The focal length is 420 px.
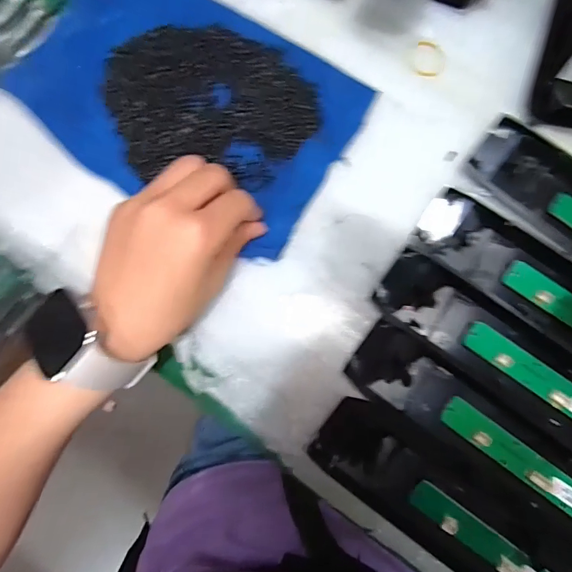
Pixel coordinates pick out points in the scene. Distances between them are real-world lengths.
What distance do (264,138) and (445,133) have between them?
0.137m

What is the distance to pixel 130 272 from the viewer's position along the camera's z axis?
0.238m

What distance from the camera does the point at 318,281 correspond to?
29.6 centimetres

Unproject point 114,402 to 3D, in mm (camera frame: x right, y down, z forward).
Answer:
(-409, 274, 1109)

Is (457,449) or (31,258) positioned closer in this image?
(457,449)

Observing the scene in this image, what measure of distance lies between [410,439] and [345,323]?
0.086 metres

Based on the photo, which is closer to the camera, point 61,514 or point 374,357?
point 374,357

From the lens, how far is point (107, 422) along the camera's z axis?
1.092 meters

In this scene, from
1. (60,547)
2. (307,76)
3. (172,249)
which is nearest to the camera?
(172,249)

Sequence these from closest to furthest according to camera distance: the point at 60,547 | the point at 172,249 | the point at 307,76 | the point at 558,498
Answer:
the point at 172,249 < the point at 558,498 < the point at 307,76 < the point at 60,547

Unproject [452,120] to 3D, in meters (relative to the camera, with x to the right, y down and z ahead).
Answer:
(0.129, -0.128, 0.297)

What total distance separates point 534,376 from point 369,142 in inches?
7.90

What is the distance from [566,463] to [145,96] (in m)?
0.387

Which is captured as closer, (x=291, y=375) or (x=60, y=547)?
(x=291, y=375)

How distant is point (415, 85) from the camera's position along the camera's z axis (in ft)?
1.005

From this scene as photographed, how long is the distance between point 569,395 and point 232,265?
0.782 feet

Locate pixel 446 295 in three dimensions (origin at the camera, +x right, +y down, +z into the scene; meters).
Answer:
(0.115, 0.005, 0.286)

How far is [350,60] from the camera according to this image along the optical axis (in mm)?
314

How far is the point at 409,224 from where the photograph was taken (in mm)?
292

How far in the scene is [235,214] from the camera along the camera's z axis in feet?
0.839

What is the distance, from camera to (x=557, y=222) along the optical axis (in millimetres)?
278

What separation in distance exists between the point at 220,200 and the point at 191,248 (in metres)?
0.041

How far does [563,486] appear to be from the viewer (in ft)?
0.839
